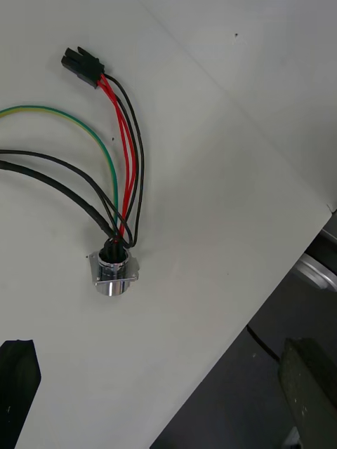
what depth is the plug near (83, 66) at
Approximately 16.9 centimeters.
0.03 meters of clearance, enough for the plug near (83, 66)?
Yes.
